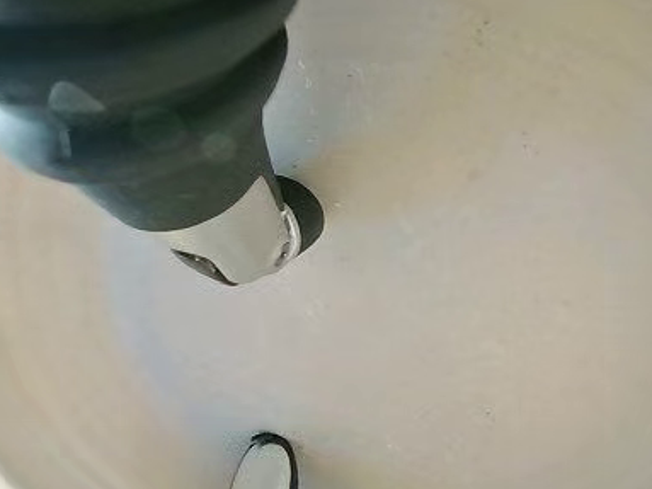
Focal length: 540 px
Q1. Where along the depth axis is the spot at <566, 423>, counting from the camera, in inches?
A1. The spot at <566, 423> sits about 6.3 inches away.

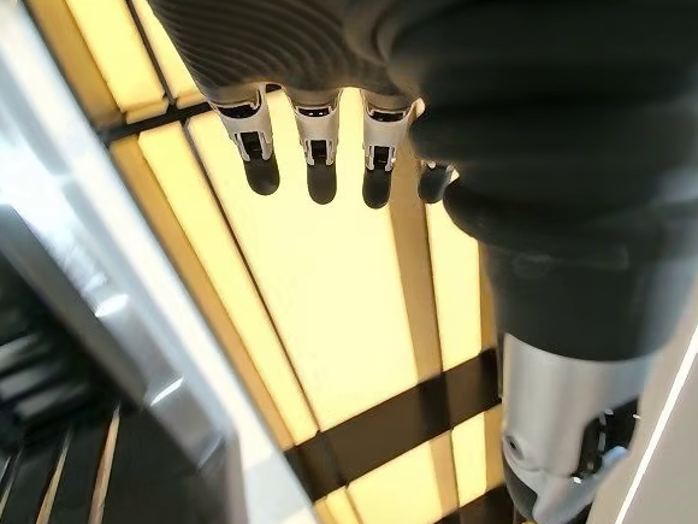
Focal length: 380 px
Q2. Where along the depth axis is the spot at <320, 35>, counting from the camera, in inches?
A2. The spot at <320, 35> sits about 3.0 inches away.

